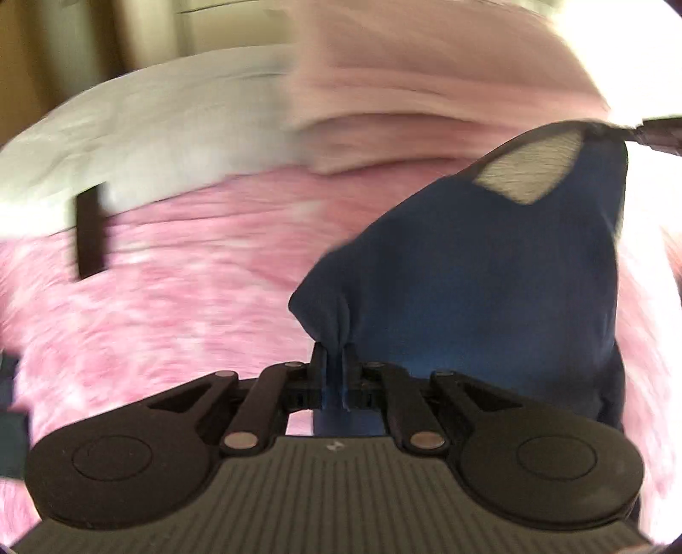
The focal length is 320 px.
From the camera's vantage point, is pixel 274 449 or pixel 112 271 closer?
pixel 274 449

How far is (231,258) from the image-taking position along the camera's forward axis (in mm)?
437

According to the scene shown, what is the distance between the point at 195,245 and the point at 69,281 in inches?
10.13

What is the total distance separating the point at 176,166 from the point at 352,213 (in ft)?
1.087

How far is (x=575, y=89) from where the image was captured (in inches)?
17.86

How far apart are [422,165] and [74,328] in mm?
667

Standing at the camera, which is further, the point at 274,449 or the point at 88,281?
the point at 88,281

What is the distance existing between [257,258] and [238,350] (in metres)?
0.136

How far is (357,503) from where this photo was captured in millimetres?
47

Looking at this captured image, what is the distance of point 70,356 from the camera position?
0.335m

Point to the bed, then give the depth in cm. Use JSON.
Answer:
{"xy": [171, 307], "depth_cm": 39.1}

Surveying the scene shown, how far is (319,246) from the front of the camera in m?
0.447

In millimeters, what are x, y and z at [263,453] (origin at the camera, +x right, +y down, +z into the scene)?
(-15, 35, 59)

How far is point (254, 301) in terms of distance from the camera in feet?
1.303

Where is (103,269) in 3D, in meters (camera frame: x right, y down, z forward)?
(-0.384, -0.026, 0.427)

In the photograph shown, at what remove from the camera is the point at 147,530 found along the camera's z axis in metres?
0.034

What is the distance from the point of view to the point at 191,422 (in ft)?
0.214

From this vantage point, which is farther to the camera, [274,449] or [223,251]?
[223,251]

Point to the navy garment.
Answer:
(490, 289)
